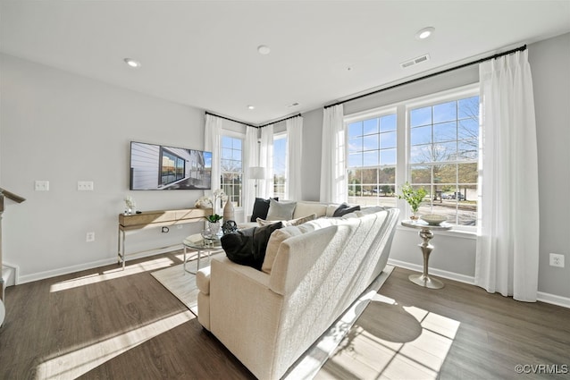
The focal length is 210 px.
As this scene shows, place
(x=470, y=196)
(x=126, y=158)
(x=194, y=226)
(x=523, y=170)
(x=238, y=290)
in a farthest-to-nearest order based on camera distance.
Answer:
1. (x=194, y=226)
2. (x=126, y=158)
3. (x=470, y=196)
4. (x=523, y=170)
5. (x=238, y=290)

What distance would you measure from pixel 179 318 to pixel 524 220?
143 inches

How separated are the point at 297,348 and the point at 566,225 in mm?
2980

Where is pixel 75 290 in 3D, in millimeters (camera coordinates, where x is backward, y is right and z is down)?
(-2422, -2377, 1136)

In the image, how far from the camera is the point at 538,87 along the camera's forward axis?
2.31 m

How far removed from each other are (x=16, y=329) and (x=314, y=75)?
3.97 m

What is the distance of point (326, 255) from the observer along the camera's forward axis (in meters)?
1.42

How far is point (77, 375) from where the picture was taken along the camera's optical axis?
1.35m

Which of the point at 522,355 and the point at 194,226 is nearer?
the point at 522,355

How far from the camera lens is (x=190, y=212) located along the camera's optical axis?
3.82 meters

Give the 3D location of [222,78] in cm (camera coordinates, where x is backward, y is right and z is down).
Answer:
(-306, -89, -160)

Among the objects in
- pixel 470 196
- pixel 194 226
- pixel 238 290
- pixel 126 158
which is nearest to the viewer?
pixel 238 290

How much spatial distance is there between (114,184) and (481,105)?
516 cm

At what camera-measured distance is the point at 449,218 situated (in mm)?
2932

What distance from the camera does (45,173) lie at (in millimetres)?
2742

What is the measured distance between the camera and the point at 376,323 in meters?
1.89

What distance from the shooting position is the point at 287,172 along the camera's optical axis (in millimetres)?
4691

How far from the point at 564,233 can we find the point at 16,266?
611cm

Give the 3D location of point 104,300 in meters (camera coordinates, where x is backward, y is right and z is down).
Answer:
(-2.20, -1.86, 1.14)

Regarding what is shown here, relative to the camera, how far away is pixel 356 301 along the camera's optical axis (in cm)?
223

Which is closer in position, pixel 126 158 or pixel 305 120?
pixel 126 158

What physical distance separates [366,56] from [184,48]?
2110 millimetres

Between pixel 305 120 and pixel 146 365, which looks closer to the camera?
pixel 146 365
